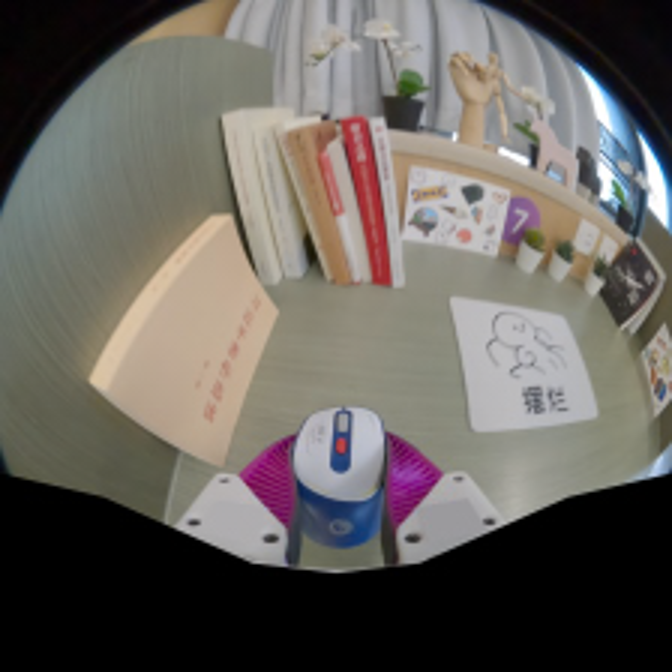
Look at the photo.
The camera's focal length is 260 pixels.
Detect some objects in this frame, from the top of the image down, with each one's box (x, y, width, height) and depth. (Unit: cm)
1. white book: [222, 108, 60, 177]; 20.4 cm
2. white book: [252, 108, 57, 171]; 31.5 cm
3. red book: [339, 117, 54, 168]; 21.9 cm
4. white book: [369, 117, 36, 171]; 21.5 cm
5. white book: [276, 117, 57, 165]; 22.1 cm
6. brown book: [285, 120, 69, 165]; 23.1 cm
7. white book: [327, 138, 45, 144]; 24.6 cm
8. sticker sheet: [402, 165, 108, 93]; 42.1 cm
9. white book: [90, 216, 189, 252]; 18.6 cm
10. small potted plant: [516, 228, 30, 45]; 39.4 cm
11. white mouse pad: [450, 297, 147, 135]; 28.5 cm

